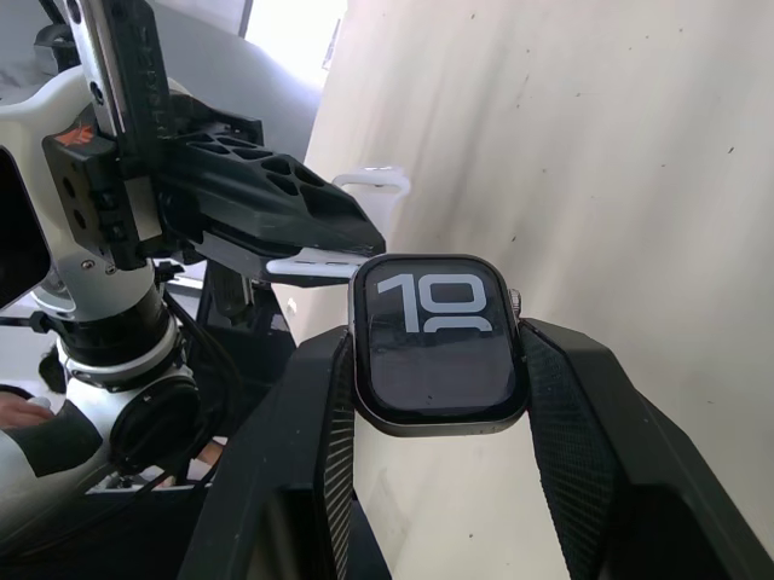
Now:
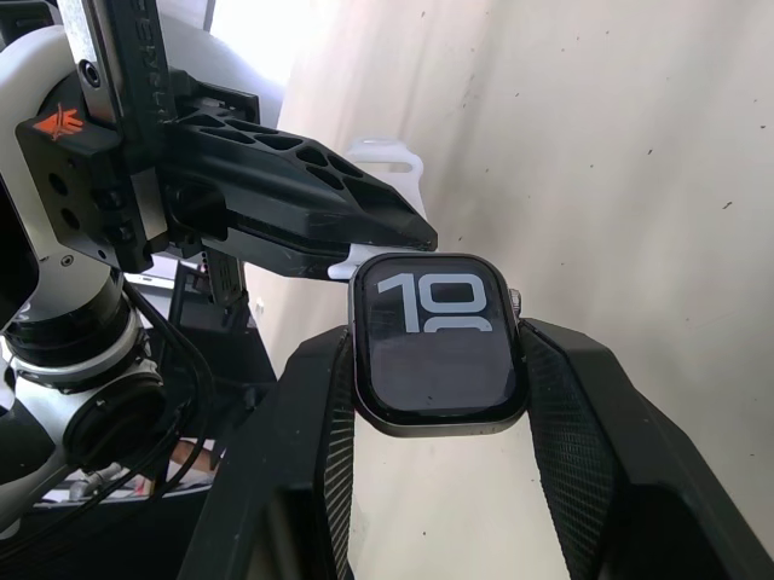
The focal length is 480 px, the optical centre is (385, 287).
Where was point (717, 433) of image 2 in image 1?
[743, 448]
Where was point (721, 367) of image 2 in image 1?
[747, 385]
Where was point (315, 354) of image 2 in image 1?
on the gripper
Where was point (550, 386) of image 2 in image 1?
on the gripper
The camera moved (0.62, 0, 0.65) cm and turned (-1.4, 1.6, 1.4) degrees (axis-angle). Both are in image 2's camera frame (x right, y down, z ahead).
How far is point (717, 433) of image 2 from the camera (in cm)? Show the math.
Same point in image 1: (743, 448)
Lens distortion: small
With the camera's turn undone = (743, 448) rotated by (1.4, -1.6, -1.4) degrees = (724, 424)
Shift in y = 424 - 433 = -9 px, too small to triangulate
Depth ≈ 10.0 cm
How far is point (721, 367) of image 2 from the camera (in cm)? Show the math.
Same point in image 1: (747, 385)
Lens distortion: small
With the camera's turn undone = (747, 385) rotated by (1.4, -1.6, -1.4) degrees = (727, 363)
Shift in x = 727 - 721 = 6 px, too small to triangulate
Depth ≈ 10.2 cm
